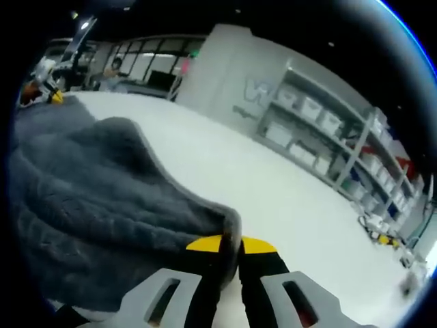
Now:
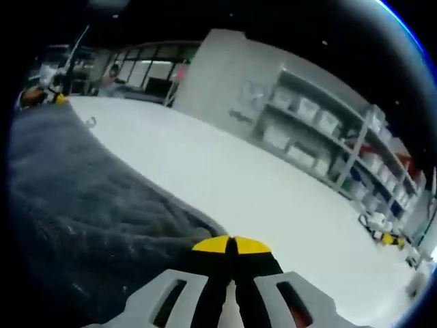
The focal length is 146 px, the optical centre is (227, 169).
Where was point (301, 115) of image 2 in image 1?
[304, 114]
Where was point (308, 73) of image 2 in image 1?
[313, 73]
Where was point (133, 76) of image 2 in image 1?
[135, 69]
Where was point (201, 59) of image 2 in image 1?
[205, 54]
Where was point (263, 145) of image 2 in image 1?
[266, 143]
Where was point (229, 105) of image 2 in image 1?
[234, 101]
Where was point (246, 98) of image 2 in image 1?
[251, 95]
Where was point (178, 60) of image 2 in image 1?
[182, 54]
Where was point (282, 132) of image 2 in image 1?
[285, 130]
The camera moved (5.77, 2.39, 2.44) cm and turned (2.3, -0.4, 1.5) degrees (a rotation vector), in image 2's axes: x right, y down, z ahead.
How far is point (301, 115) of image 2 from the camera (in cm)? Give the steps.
Match in image 1: (304, 114)
Lens distortion: too large to triangulate
Depth ≈ 160.5 cm
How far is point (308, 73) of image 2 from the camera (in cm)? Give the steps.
Match in image 1: (313, 73)
Lens distortion: too large to triangulate
Depth ≈ 190.6 cm
